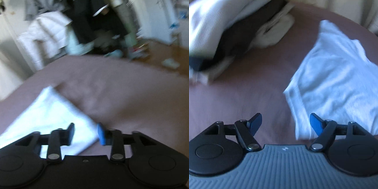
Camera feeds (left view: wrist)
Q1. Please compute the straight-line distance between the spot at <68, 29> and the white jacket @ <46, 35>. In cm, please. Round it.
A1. Best guess: 22 cm.

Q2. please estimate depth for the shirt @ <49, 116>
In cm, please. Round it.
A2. Roughly 25 cm from the viewpoint.

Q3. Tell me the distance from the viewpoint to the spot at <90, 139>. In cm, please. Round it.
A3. 18 cm, roughly.

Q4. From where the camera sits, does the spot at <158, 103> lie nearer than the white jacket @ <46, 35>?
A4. yes

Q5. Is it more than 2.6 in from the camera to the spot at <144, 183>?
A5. no

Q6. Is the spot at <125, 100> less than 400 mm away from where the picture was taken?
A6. yes

